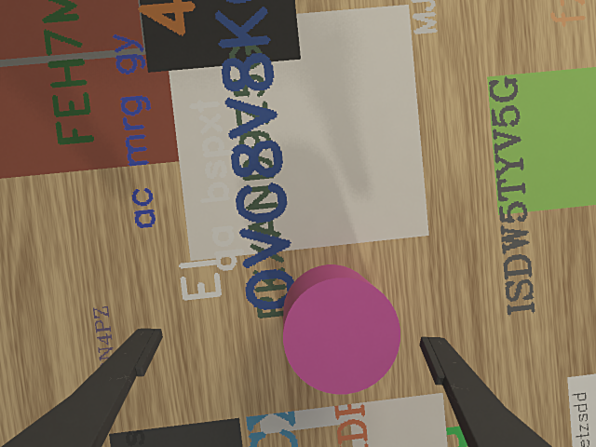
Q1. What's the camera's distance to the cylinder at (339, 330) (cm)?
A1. Estimated at 12.5 centimetres.

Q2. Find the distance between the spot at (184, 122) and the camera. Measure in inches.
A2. It's roughly 5.9 inches from the lens.

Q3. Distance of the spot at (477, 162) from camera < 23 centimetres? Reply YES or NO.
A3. YES

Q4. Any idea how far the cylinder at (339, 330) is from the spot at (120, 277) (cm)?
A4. I get 9.6 centimetres.

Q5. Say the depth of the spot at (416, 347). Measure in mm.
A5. I'd say 158 millimetres.

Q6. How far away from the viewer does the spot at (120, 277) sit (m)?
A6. Around 0.152 metres.

